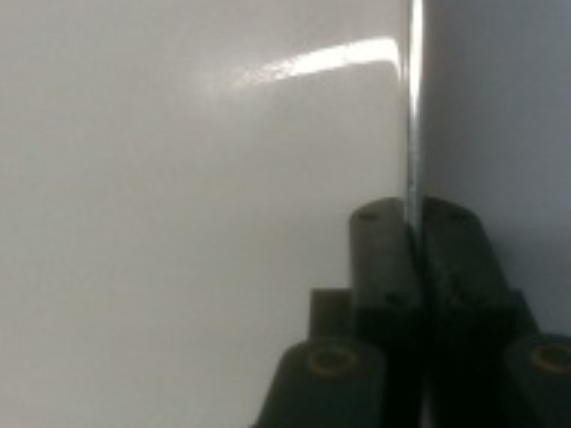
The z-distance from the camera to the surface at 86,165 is 6.1 inches.
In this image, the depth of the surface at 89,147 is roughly 6.1 inches.
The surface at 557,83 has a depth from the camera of 4.9 inches.
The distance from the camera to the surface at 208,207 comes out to 5.4 inches.
